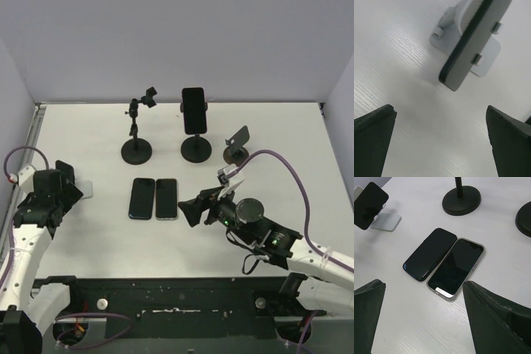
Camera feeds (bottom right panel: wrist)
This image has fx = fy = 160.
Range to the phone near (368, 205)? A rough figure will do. About 45 cm
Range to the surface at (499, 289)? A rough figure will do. About 33 cm
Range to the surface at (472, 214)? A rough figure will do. About 45 cm
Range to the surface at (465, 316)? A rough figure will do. About 32 cm
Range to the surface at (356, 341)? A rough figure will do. About 8 cm
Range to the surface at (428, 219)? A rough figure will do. About 48 cm
